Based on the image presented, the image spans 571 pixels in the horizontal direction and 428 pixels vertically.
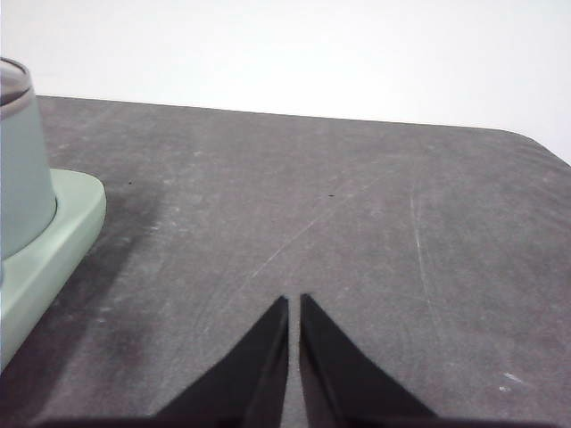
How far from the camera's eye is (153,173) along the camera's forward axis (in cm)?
47.7

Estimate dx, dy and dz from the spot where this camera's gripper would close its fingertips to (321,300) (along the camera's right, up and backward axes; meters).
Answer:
(0.022, -0.040, -0.193)

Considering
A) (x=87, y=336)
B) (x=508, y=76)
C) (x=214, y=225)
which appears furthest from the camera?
(x=508, y=76)

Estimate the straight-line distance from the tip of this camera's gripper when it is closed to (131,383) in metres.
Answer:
0.169

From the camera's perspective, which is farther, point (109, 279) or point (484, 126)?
point (484, 126)

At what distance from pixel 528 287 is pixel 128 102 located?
0.652m

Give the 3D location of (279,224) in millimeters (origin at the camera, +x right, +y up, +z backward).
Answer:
(-13, -12, -406)

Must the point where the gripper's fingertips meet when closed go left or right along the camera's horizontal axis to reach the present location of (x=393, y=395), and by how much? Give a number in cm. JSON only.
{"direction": "right", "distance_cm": 1.7}

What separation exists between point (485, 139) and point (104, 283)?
638 mm

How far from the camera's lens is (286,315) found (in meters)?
0.109

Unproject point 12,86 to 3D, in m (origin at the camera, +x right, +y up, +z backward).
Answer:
(-0.161, 0.073, -0.232)

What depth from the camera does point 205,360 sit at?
0.853 feet

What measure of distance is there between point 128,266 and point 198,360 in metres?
0.115

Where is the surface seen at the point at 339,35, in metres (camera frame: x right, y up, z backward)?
(0.075, 0.284, -0.646)

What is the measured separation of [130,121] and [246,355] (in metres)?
0.610

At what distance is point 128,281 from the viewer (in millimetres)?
316

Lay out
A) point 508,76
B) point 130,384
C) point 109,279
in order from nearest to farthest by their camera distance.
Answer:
point 130,384, point 109,279, point 508,76

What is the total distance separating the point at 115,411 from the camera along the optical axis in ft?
0.738

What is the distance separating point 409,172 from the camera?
0.546 meters

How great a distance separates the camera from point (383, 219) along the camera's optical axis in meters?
0.433

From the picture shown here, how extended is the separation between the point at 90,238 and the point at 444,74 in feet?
1.967

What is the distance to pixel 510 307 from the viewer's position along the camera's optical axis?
1.085ft

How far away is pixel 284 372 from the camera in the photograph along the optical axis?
106 millimetres

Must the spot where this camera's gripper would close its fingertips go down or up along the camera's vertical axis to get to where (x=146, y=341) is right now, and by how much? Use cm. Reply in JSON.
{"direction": "down", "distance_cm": 5.6}

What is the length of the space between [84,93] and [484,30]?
670mm

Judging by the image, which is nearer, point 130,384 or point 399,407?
point 399,407

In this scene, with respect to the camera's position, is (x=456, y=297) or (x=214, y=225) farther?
(x=214, y=225)
